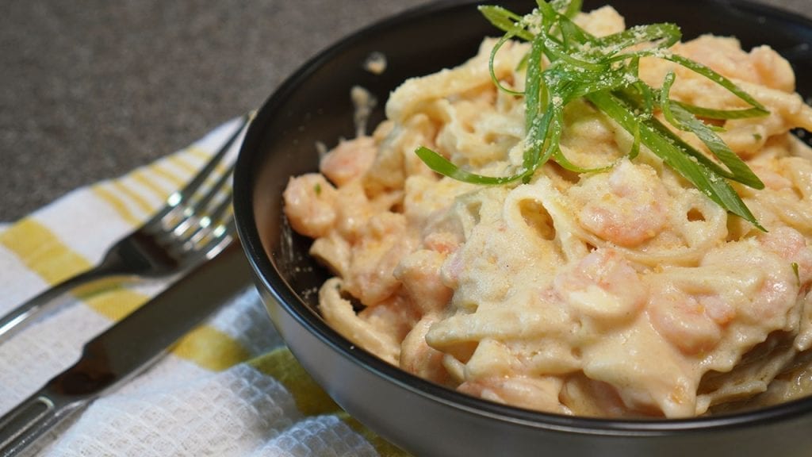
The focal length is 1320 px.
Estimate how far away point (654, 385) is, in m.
0.247
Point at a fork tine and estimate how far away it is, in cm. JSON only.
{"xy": [197, 181], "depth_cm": 37.4}
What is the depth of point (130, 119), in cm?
47.3
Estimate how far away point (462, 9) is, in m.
0.350
